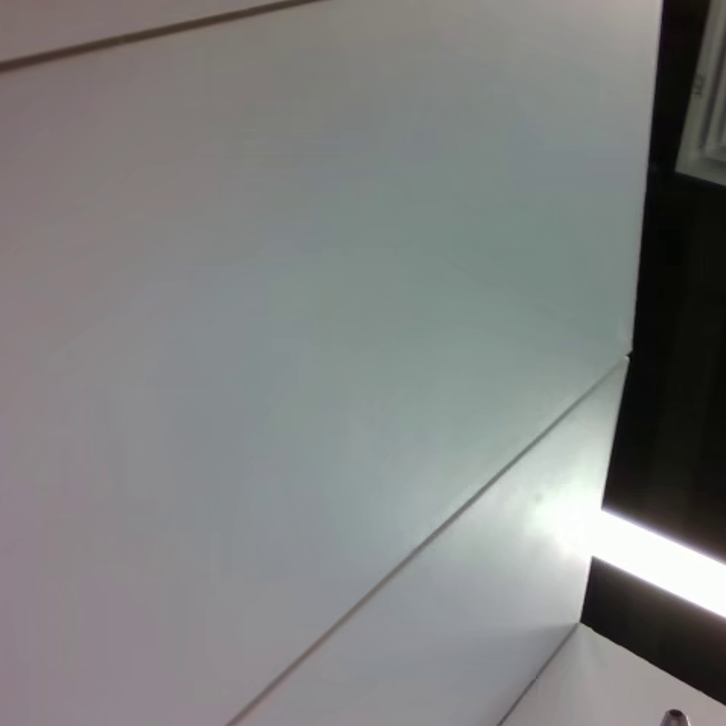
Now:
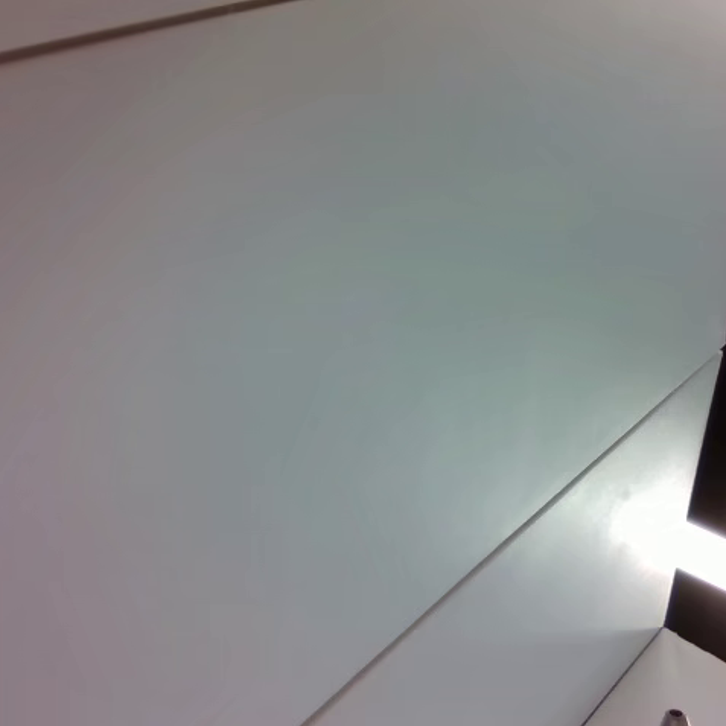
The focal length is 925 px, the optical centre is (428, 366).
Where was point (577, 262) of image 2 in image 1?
[484, 274]
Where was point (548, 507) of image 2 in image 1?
[462, 512]
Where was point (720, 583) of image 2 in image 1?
[641, 574]
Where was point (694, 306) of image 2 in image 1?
[601, 313]
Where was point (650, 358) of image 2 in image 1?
[559, 364]
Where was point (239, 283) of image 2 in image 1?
[140, 305]
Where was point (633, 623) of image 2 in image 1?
[549, 620]
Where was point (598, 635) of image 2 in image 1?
[515, 633]
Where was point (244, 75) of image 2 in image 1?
[140, 101]
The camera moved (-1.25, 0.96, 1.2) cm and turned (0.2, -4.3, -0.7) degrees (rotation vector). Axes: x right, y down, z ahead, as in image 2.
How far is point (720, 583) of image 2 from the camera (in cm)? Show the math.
In image 1: (641, 574)
Lens distortion: small
With the camera's turn undone = (641, 574) rotated by (-0.2, 4.3, 0.7) degrees = (713, 585)
Shift in x = 713 - 720 = -7 px, too small to triangulate
Depth ≈ 294.4 cm
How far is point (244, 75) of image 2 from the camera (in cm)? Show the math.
In image 1: (140, 101)
Lens distortion: small
With the camera's turn undone = (140, 101) rotated by (-0.2, 4.3, 0.7) degrees = (218, 107)
Shift in y = 107 - 75 = 32 px
Pixels from centre = 107 - 366 = -259 px
Depth = (focal length × move down - pixels from centre × move ahead) / shift = (925 × 0.96 - (-259) × 1.2) / 32 = (888 - (-310.8)) / 32 = 1198.8 / 32 = 37.5 cm
